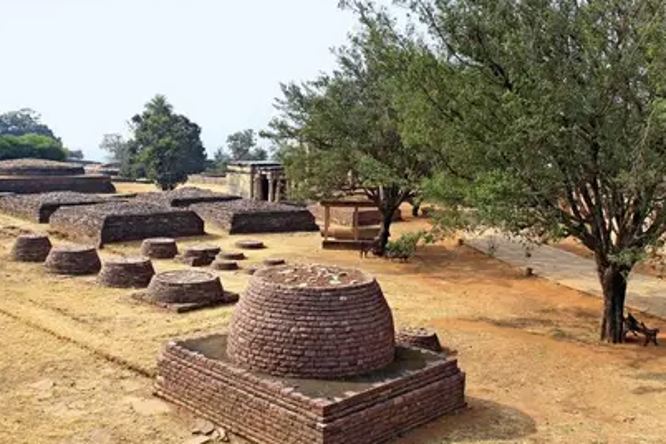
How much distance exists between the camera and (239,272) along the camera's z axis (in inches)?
650

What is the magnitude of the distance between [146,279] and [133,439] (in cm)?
778

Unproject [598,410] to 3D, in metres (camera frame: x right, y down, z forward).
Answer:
(3.09, 2.18, 8.12)

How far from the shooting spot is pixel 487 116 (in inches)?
389

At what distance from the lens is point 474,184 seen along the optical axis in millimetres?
10487

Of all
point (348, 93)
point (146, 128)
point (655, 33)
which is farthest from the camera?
point (146, 128)

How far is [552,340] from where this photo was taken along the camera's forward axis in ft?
36.2

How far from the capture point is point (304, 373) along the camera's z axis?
23.9ft

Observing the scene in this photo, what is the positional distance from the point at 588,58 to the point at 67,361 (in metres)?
8.39

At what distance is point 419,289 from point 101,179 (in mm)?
29826

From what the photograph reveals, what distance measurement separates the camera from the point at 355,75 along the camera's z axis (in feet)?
63.0

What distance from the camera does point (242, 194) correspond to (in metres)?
34.8

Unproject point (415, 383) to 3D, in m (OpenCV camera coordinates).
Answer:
(0.88, 1.73, 7.44)

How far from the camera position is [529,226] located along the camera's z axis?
10054 mm

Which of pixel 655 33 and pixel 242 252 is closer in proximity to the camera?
pixel 655 33

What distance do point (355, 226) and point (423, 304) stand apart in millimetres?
8102

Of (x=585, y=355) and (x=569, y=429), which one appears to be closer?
(x=569, y=429)

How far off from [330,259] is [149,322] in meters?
7.95

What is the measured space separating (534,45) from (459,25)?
1.15 m

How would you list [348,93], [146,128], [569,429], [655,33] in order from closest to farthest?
[569,429] → [655,33] → [348,93] → [146,128]

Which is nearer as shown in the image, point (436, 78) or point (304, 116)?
point (436, 78)

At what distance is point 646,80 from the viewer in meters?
9.32

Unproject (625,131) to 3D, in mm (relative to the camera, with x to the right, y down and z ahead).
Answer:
(4015, -1244, 9503)
